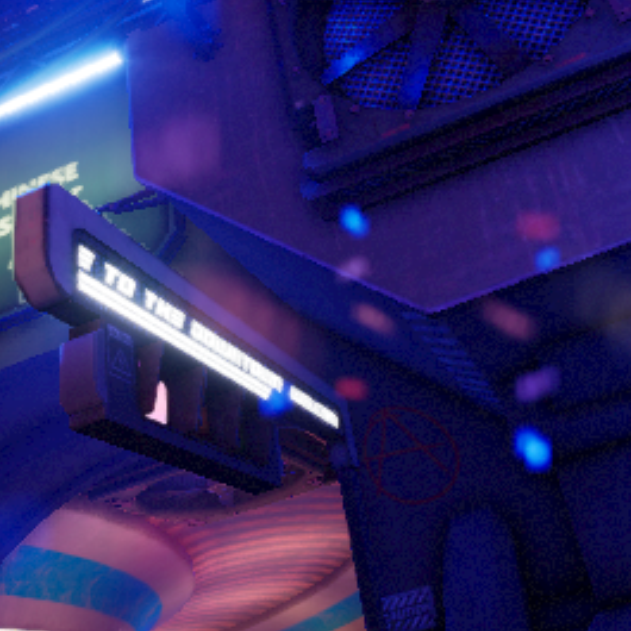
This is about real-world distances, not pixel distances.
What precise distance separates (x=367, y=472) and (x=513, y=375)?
3.91 metres

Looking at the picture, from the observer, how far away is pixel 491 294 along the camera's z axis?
7.94 meters

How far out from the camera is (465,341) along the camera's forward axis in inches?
356

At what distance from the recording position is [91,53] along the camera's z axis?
25.7m

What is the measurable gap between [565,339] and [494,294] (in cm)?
209

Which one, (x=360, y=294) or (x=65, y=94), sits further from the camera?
(x=65, y=94)

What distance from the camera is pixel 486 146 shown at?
8252 millimetres

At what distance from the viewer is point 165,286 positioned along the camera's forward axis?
6637 mm

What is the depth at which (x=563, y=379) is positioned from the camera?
9.63 meters

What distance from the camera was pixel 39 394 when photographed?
62.3 feet

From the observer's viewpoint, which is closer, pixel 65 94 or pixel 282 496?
pixel 65 94

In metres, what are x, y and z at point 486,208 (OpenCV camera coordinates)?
(1.96, -1.20, 8.33)

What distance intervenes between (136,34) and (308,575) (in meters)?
36.7

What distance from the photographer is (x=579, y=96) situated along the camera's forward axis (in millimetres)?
7550

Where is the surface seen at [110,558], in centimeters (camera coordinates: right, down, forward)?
(-663, 818, 2701)

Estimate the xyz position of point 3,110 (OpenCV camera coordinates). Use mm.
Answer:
(-7191, -4868, 19500)

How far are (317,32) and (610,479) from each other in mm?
6849

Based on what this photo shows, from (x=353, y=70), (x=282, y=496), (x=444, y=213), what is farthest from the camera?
(x=282, y=496)

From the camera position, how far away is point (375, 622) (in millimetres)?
8548

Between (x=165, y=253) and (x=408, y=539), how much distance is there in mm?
7730

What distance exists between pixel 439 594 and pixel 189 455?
7.20m

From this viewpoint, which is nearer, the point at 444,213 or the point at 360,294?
the point at 444,213

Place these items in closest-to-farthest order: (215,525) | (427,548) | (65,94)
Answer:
(427,548) < (65,94) < (215,525)
